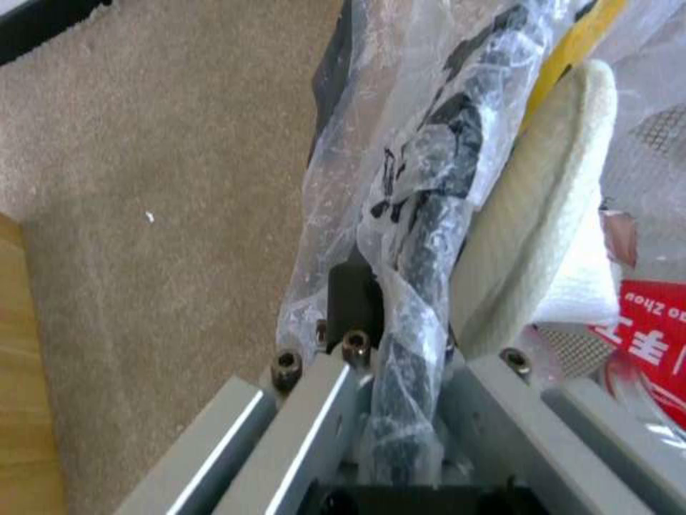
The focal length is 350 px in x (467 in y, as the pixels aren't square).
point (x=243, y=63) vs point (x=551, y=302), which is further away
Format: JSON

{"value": "point (x=243, y=63)"}

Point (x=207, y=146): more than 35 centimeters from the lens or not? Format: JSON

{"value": true}

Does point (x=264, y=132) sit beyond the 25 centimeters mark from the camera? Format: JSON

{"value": true}

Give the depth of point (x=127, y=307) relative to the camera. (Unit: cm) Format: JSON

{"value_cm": 46.5}

